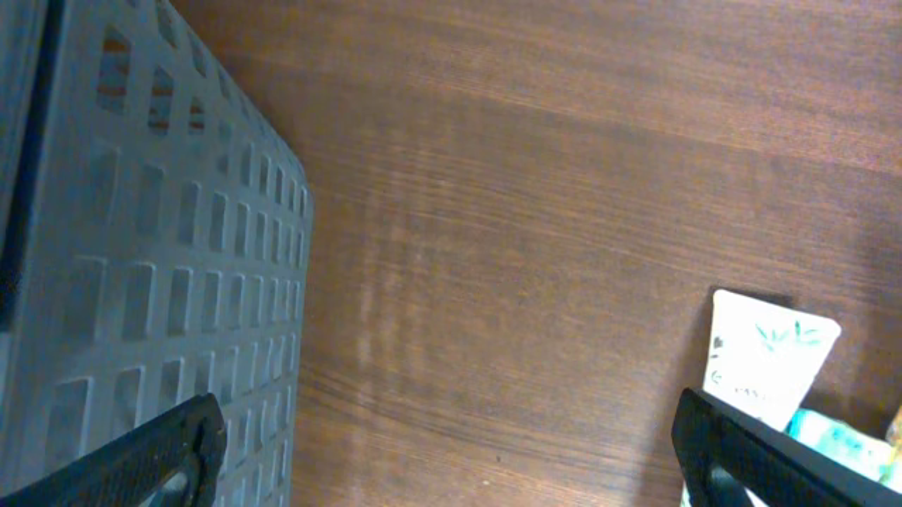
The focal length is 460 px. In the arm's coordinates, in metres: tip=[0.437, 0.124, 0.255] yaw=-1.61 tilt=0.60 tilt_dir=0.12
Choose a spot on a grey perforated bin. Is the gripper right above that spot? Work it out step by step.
Grey perforated bin: pixel (158, 295)
Spot straight below the gripper: (487, 344)
Error right in the picture ≈ -0.114 m
Error up in the picture ≈ 0.028 m
Picture right, in the arm's axes = (cos(yaw), sin(yaw)) = (cos(-1.61), sin(-1.61)) = (-0.039, -0.999)
Picture up, in the arm's axes = (-sin(yaw), cos(yaw)) = (0.999, -0.039)
Move = error right × picture right + error up × picture up = -0.114 × (-0.039, -0.999) + 0.028 × (0.999, -0.039) = (0.032, 0.113) m
Target = tip + move = (0.437, 0.124) + (0.032, 0.113) = (0.469, 0.237) m
Distance to move = √(0.032² + 0.113²) = 0.117 m
Lined up (within 0.02 m)? 0.117 ≥ 0.02, so no
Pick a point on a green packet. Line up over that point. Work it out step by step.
Green packet: pixel (863, 452)
Spot straight below the gripper: (487, 344)
Error right in the picture ≈ 0.248 m
Error up in the picture ≈ -0.065 m
Picture right, in the arm's axes = (cos(yaw), sin(yaw)) = (cos(-1.61), sin(-1.61)) = (-0.039, -0.999)
Picture up, in the arm's axes = (-sin(yaw), cos(yaw)) = (0.999, -0.039)
Move = error right × picture right + error up × picture up = 0.248 × (-0.039, -0.999) + (-0.065) × (0.999, -0.039) = (-0.075, -0.245) m
Target = tip + move = (0.437, 0.124) + (-0.075, -0.245) = (0.362, -0.121) m
Distance to move = √((-0.075)² + (-0.245)²) = 0.256 m
Already lined up (within 0.02 m)? 0.256 ≥ 0.02, so no
